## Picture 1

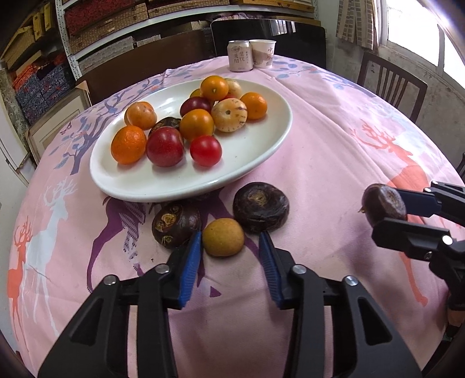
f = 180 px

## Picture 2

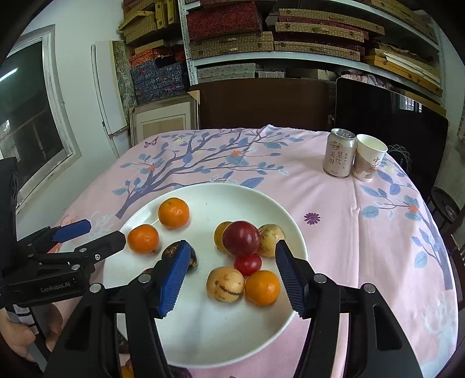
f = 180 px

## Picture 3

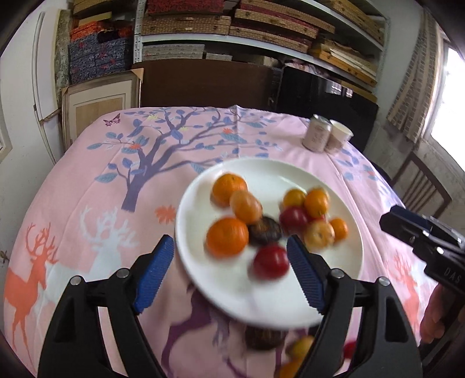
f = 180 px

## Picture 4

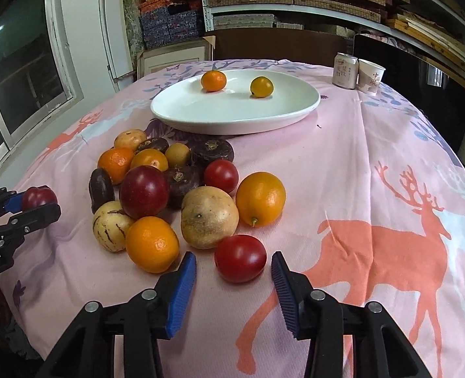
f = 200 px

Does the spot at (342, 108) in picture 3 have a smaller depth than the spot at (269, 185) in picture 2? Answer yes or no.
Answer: no
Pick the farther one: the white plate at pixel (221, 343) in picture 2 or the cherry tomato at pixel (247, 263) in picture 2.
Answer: cherry tomato
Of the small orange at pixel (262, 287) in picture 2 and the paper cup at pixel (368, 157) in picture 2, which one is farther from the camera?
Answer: paper cup
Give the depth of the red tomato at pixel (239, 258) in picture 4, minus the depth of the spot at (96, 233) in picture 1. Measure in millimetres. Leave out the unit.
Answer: -38
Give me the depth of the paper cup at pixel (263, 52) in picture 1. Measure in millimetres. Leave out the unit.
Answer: 362
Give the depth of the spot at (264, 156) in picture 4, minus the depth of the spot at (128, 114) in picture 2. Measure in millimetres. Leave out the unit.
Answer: -1014
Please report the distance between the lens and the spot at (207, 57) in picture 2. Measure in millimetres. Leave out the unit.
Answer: 886
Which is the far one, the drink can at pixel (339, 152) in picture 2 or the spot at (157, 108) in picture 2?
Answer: spot at (157, 108) in picture 2
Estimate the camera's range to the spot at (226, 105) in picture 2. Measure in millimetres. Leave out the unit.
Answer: 1044
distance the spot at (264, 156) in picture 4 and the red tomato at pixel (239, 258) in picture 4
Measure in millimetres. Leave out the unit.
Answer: 128
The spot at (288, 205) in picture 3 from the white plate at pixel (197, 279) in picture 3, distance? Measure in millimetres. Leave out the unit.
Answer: 159
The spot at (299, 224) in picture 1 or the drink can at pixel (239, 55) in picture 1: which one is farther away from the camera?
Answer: drink can at pixel (239, 55) in picture 1
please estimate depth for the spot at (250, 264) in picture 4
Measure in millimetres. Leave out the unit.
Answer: 106
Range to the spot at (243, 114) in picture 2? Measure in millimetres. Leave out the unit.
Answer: 1045
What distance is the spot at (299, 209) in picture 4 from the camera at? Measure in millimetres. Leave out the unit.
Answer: 153
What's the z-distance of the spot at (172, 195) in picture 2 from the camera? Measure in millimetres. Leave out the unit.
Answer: 281
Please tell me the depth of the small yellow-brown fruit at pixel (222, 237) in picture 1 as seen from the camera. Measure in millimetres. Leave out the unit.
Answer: 113
